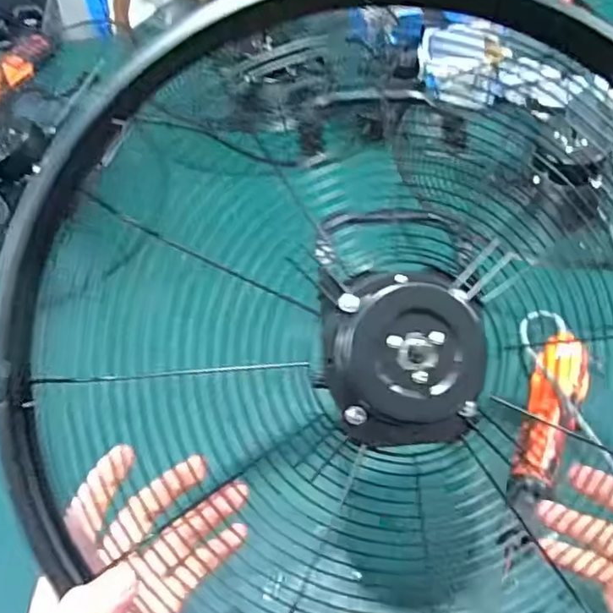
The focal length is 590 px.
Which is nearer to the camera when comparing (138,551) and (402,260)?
(138,551)

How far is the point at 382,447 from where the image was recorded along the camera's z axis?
1.263 feet

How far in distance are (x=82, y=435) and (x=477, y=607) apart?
0.871ft

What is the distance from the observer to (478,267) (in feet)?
1.321

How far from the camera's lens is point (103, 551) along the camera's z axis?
0.353m

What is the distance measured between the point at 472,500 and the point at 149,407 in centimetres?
21.6

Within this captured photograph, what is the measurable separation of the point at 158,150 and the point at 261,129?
71mm

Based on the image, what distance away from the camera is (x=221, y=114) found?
39.6 cm

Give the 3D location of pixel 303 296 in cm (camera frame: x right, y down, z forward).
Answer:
(-0.1, -0.6, 39.7)

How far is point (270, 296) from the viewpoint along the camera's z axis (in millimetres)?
394

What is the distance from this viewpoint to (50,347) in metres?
0.361

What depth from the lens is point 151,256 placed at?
15.28 inches

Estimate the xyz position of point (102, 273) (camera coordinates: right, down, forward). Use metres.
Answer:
(-0.123, -0.019, 0.376)

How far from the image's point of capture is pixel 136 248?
0.383m

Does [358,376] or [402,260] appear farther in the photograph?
[402,260]

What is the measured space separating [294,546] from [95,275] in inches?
8.21

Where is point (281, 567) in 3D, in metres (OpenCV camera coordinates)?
(-0.015, 0.165, 0.369)

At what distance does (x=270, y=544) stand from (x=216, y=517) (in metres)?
0.039

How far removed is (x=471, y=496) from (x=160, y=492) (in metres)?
0.199

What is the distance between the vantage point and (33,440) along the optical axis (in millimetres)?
344
